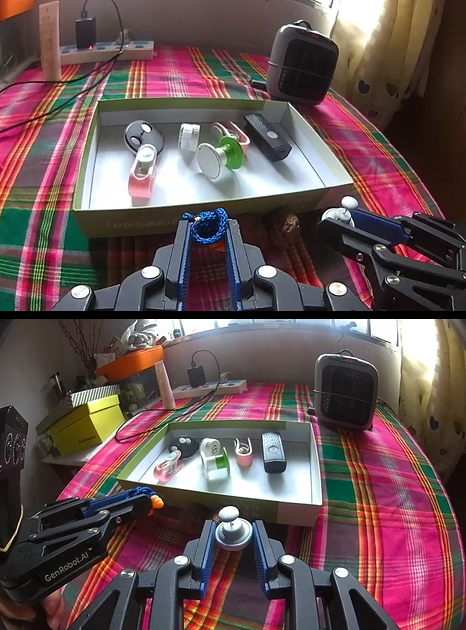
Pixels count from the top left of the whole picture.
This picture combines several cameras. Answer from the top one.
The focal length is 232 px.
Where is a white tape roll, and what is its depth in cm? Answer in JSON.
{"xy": [189, 136], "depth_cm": 22.0}
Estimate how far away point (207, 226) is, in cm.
12.2
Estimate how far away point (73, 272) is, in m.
0.132
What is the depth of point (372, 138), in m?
0.354
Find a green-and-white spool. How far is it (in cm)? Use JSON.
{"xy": [221, 153], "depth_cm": 20.4}
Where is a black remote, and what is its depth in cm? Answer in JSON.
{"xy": [268, 136], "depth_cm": 24.2}
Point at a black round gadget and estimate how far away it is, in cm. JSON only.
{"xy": [142, 135], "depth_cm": 21.6}
